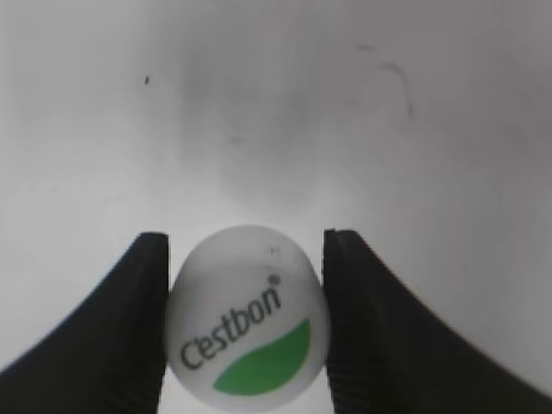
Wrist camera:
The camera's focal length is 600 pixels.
How wide does the hand have to open to take the cap at 246,336?

I'd put it at 2.9 centimetres.

